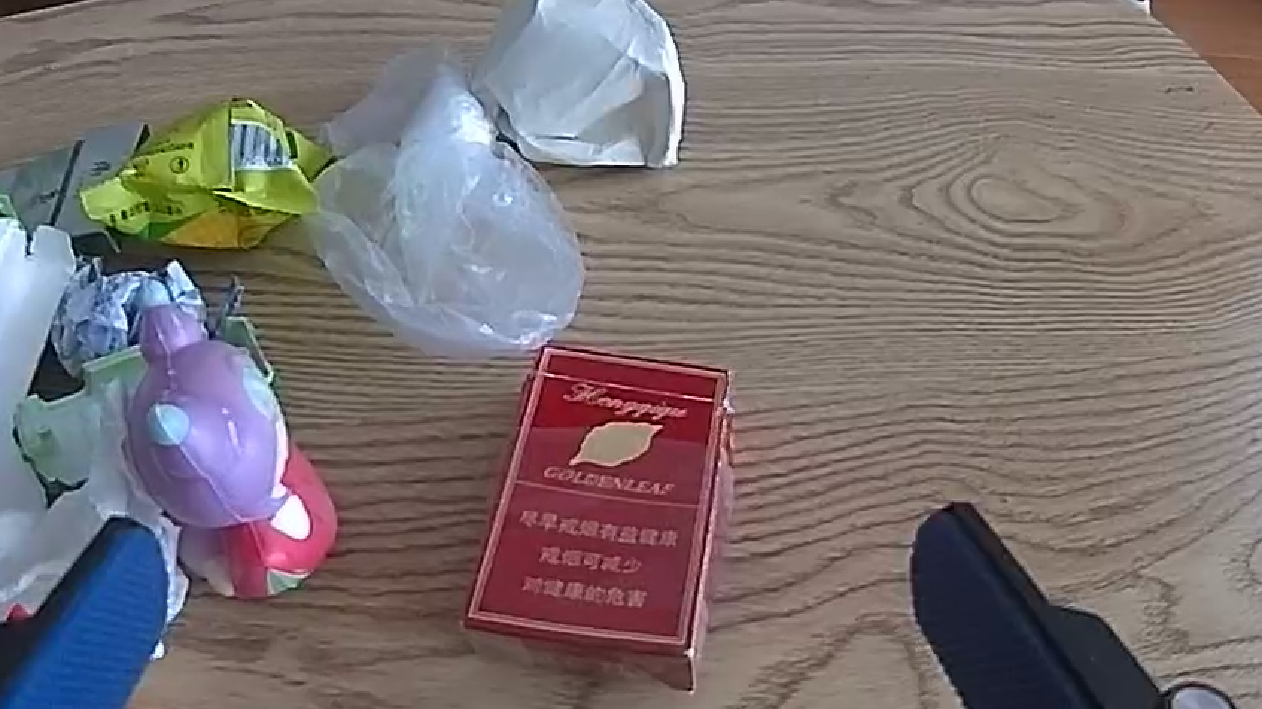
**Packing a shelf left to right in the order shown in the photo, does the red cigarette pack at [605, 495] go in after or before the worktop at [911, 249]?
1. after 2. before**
2

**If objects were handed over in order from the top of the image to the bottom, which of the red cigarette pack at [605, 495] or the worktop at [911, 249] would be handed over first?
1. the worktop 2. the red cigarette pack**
1

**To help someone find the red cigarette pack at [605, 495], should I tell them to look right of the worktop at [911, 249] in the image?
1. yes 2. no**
2

